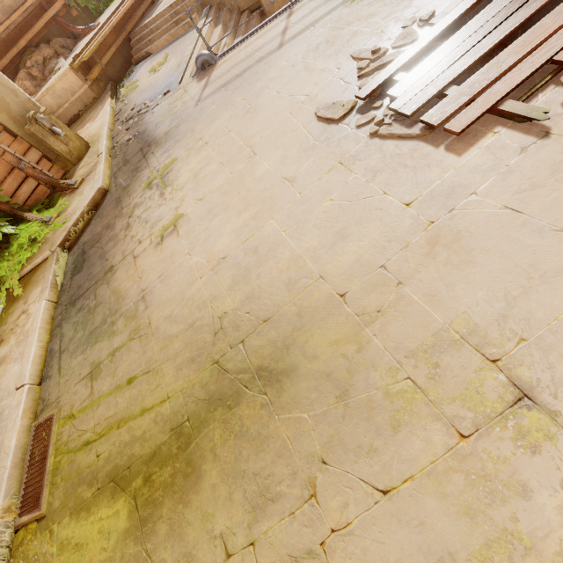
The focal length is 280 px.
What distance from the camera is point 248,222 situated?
3.58 m

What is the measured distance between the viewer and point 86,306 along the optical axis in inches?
173

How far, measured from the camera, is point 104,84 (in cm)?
978

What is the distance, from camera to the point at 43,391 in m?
3.92

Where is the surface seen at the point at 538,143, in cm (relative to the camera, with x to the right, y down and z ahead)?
(217, -116, 237)

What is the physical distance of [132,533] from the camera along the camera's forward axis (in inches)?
95.7

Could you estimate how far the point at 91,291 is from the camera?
454 cm

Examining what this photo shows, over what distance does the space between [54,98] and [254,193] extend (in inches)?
394

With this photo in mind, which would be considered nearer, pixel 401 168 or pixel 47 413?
pixel 401 168

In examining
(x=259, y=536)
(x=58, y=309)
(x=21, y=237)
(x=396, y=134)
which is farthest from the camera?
(x=21, y=237)

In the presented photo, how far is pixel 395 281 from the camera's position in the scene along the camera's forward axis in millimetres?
2393

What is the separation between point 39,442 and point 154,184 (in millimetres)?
4240

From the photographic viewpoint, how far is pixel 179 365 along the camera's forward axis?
3.04m

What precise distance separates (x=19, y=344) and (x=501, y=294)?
20.6 feet

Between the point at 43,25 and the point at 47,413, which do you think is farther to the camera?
the point at 43,25

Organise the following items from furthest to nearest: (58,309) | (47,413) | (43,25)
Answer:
(43,25)
(58,309)
(47,413)

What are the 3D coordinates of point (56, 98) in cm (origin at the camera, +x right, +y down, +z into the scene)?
(-730, -596, 915)

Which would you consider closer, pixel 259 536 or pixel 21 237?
pixel 259 536

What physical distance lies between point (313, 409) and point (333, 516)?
662mm

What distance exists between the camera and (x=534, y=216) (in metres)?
2.14

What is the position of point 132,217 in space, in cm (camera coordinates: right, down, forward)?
(-267, -114, 505)

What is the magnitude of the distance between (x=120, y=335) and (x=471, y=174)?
433 cm

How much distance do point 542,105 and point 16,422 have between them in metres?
6.67
